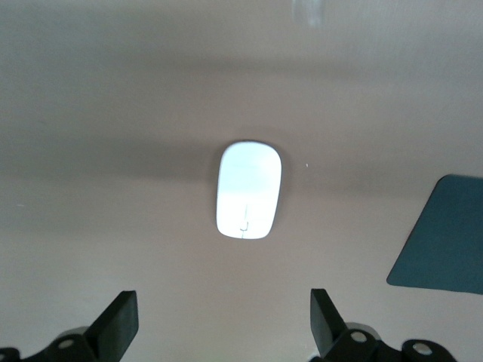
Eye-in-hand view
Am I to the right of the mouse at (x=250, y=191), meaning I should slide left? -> No.
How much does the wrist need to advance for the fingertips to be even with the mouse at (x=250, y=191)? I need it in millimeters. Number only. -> 120
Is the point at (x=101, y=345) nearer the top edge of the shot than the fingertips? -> No.
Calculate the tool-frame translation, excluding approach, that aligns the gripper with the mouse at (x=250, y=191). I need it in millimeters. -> right: 16, up: 45
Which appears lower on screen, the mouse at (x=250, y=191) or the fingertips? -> The fingertips.
